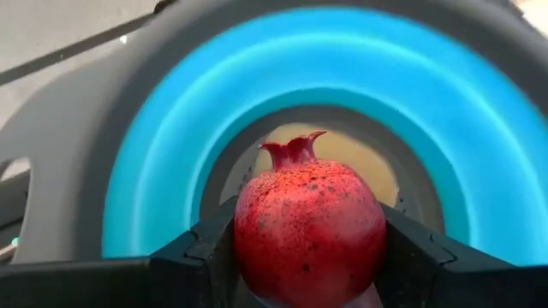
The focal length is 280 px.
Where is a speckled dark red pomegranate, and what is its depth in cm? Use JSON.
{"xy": [308, 223], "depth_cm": 6.8}
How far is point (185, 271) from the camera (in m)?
0.049
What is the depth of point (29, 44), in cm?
134.5
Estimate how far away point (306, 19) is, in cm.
11.8
